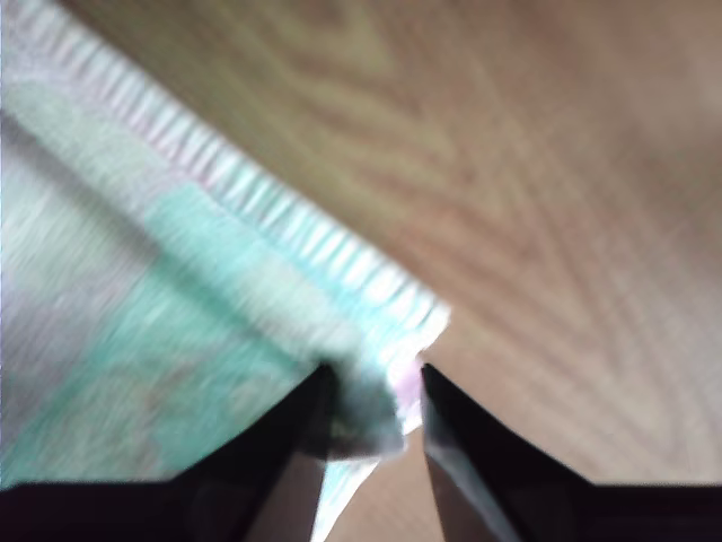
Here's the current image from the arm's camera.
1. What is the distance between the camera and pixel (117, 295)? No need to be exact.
around 6 inches
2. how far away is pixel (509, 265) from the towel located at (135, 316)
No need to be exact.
around 4 inches
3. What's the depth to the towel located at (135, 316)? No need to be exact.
around 6 inches
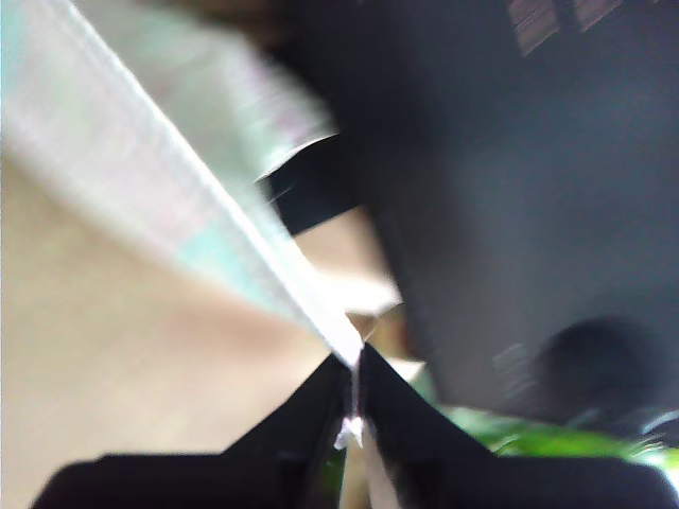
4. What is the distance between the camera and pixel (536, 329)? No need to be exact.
around 14 inches
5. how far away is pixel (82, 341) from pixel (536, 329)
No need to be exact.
around 13 inches
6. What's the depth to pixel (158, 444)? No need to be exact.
around 16 inches
